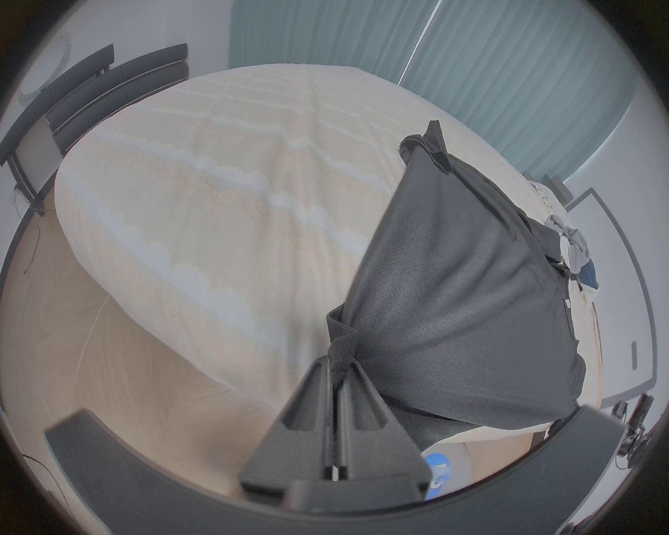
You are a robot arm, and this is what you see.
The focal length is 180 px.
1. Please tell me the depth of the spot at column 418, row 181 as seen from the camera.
166 millimeters
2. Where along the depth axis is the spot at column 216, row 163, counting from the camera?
114 millimeters
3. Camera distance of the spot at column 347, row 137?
182 millimeters
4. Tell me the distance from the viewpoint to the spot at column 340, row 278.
103 millimeters
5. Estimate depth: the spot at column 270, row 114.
170 millimeters
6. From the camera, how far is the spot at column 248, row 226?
100 millimeters
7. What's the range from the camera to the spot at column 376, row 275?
110 millimeters
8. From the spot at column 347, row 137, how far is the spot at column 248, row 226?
165 millimeters
